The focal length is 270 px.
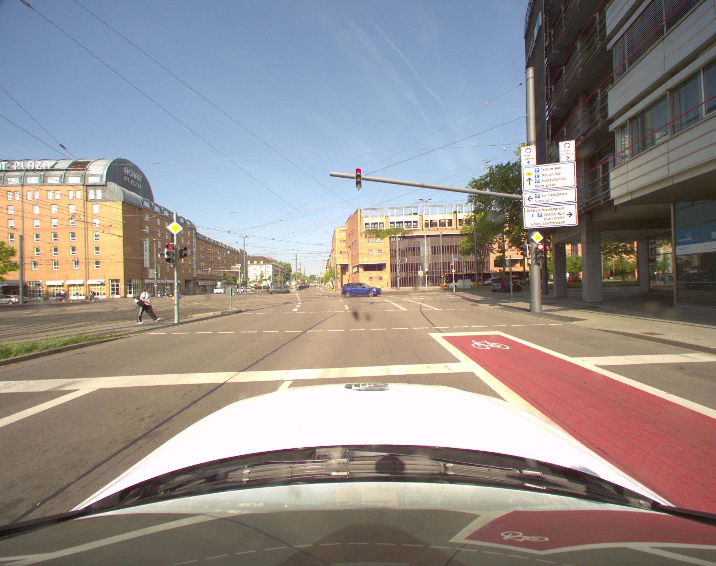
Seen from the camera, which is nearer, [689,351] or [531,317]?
[689,351]

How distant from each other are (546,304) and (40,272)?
8319 cm

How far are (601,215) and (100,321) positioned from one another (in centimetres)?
2654

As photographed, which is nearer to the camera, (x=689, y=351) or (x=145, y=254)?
(x=689, y=351)

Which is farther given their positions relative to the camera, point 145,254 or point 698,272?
point 145,254

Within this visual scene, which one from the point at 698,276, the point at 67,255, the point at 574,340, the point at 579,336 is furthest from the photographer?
the point at 67,255

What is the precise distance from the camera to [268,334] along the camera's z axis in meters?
8.07

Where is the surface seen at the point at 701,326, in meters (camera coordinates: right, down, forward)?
(9.26, 1.21, 7.32)

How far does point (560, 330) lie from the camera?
8.08 metres

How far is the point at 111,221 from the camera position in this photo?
53320 millimetres

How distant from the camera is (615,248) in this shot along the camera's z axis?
49.5 metres

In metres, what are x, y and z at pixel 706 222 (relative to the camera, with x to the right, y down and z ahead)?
(12.26, -2.09, 9.57)

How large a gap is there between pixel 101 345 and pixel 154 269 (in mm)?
70945

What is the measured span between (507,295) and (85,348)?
27.7 m

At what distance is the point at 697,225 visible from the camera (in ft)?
32.3

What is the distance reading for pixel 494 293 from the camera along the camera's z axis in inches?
1091

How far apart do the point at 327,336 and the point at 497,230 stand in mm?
31394

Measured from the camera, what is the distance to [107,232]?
53.3 meters

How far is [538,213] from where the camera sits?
491 inches

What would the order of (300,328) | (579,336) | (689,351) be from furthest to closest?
(300,328), (579,336), (689,351)

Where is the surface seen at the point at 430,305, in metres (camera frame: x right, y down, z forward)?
(4.43, 1.57, 17.63)

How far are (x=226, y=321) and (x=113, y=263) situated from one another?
61059mm

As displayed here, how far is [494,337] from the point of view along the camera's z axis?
7258mm
